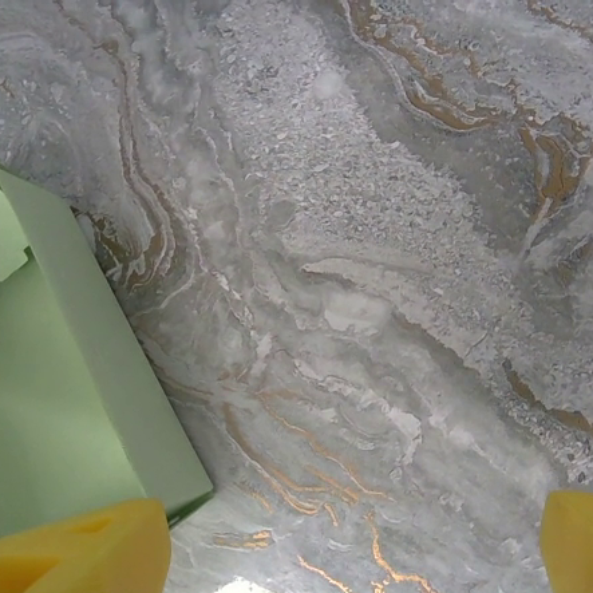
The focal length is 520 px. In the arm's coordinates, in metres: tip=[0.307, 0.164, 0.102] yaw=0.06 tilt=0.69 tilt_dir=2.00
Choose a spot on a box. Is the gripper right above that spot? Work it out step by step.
Box: pixel (38, 360)
Where the gripper would land: (427, 473)
Gap right in the picture ≈ -0.168 m
Gap up in the picture ≈ 0.046 m
Picture right, in the arm's axes = (cos(yaw), sin(yaw)) = (cos(0.06), sin(0.06)) = (0.998, 0.060)
Picture up, in the arm's axes = (-sin(yaw), cos(yaw)) = (-0.060, 0.998)
Move = gap right · picture right + gap up · picture up = -0.168 · (0.998, 0.060) + 0.046 · (-0.060, 0.998) = (-0.170, 0.036) m
Target = tip + move = (0.307, 0.164) + (-0.170, 0.036) = (0.137, 0.200) m
Distance to move = √((-0.170)² + 0.036²) = 0.174 m
Lined up (within 0.02 m)? 0.174 ≥ 0.02, so no
